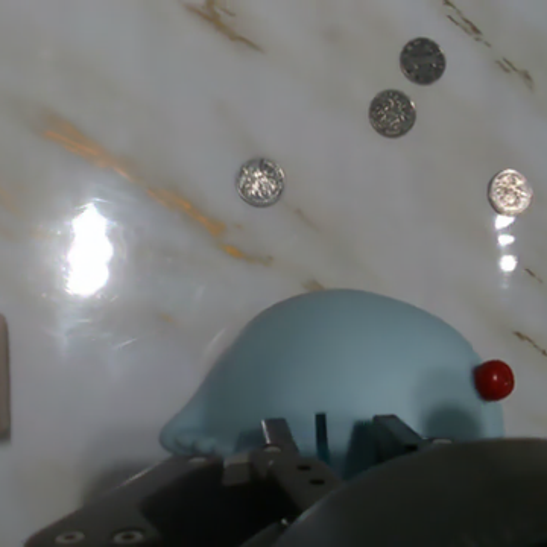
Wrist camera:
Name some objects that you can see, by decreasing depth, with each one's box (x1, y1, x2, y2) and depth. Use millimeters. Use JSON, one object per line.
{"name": "silver coin", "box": [488, 169, 533, 216], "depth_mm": 366}
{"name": "silver coin", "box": [400, 38, 447, 85], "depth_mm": 365}
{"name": "silver coin", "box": [369, 90, 416, 138], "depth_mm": 359}
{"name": "silver coin", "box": [237, 158, 284, 207], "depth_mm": 343}
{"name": "light blue bowl", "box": [160, 290, 503, 476], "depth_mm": 224}
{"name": "red ball", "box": [474, 360, 515, 401], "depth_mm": 217}

